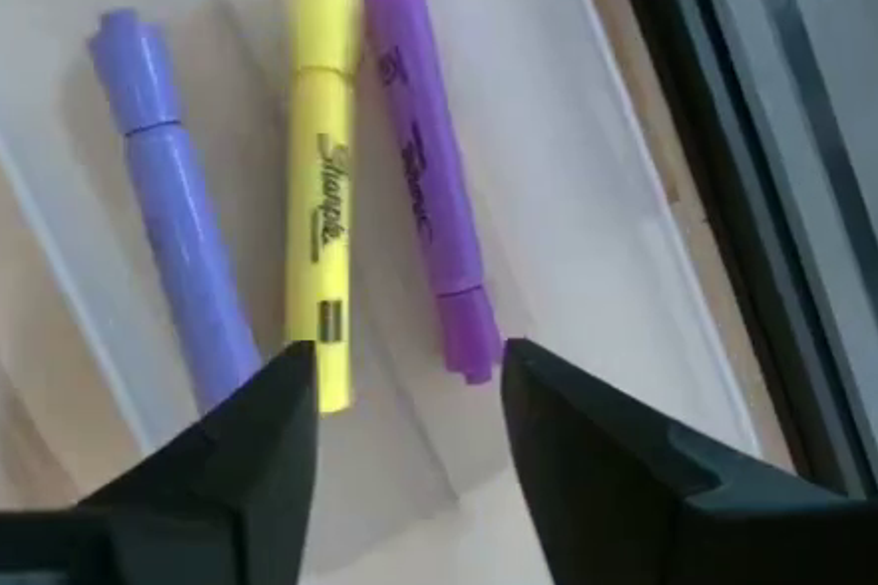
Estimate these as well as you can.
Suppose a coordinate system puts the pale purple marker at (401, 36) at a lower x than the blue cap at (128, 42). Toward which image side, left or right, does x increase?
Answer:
Left.
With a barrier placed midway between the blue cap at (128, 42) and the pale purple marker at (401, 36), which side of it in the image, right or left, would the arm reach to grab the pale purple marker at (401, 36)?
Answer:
Right.
